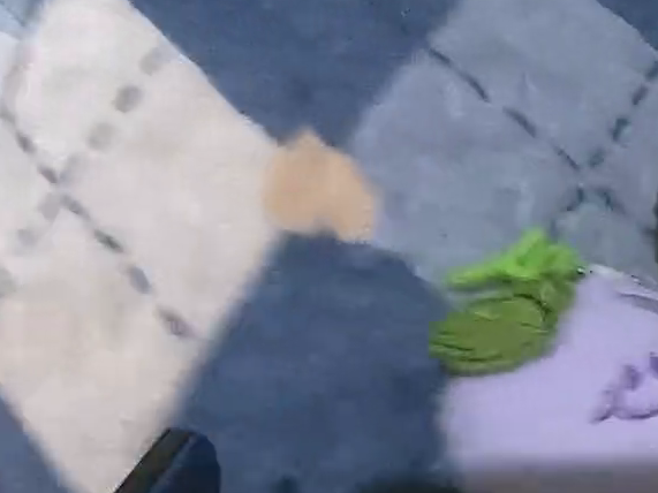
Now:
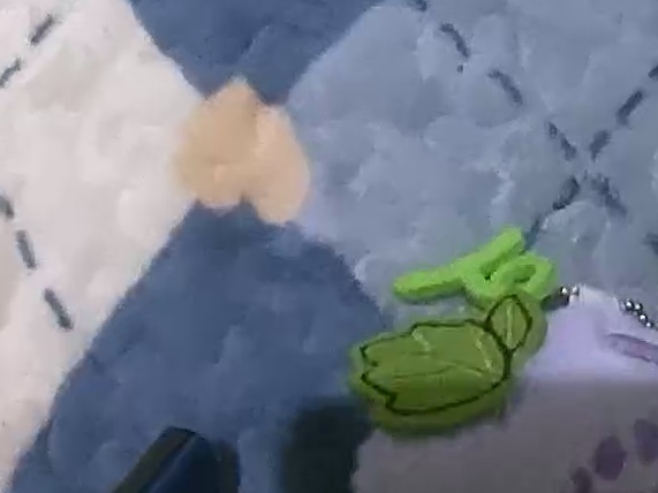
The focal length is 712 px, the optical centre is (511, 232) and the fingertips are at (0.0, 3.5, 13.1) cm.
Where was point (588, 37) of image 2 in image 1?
[580, 76]
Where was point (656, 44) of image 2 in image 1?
[634, 77]
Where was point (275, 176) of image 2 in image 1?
[346, 205]
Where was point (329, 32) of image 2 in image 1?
[374, 89]
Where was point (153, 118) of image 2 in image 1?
[238, 166]
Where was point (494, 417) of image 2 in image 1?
[541, 358]
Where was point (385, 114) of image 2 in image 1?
[427, 150]
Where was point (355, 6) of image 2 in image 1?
[393, 66]
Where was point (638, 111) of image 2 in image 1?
[626, 131]
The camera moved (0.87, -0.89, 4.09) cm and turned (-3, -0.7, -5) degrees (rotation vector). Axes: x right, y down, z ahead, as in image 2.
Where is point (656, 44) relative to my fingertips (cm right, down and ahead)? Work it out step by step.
Match in image 1: (634, 77)
Lens distortion: small
With the camera's turn undone = (634, 77) rotated by (3, 0.7, 5) degrees = (659, 49)
Parallax in y = 49 − 44 = 5 px, too small to triangulate
Depth by eye ≈ 15.8 cm
Right of the camera ≈ 3.3 cm
Down from the camera ≈ -4.4 cm
From the fingertips = (right, down, depth) − fingertips = (3.3, -4.4, 15.8) − (0.0, 3.5, 13.1) = (3.3, -7.9, 2.7) cm
Between the fingers? no
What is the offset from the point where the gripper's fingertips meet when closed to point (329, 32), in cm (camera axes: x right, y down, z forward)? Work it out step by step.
Match in image 1: (374, 89)
Lens distortion: too large to triangulate
Depth by eye ≈ 14.9 cm
Right of the camera ≈ -4.0 cm
Down from the camera ≈ -4.4 cm
From the fingertips = (right, down, depth) − fingertips = (-4.0, -4.4, 14.9) − (0.0, 3.5, 13.1) = (-4.0, -7.9, 1.8) cm
Between the fingers? no
